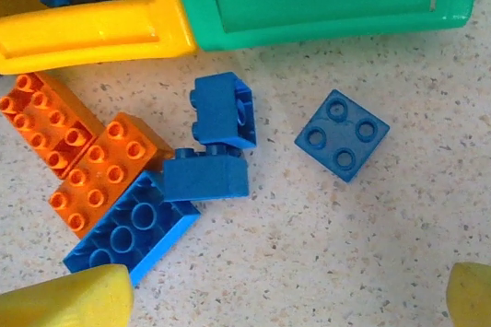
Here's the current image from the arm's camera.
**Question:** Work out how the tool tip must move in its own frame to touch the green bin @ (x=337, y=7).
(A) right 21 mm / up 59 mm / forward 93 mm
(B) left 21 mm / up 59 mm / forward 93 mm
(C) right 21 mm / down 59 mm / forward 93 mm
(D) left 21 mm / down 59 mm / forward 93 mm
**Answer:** A

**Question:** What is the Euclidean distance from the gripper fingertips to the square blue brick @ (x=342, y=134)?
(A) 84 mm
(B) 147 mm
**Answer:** A

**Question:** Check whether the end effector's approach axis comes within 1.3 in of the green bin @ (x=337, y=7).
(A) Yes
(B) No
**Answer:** B

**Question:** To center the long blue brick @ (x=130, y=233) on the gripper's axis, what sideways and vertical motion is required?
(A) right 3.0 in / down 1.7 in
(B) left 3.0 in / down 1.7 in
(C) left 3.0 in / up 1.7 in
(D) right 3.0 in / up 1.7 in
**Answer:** B

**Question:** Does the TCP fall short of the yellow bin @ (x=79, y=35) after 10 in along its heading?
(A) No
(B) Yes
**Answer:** A

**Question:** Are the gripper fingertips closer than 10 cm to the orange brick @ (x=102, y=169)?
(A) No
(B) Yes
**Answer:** A

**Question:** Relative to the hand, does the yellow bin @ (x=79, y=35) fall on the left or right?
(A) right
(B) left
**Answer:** B

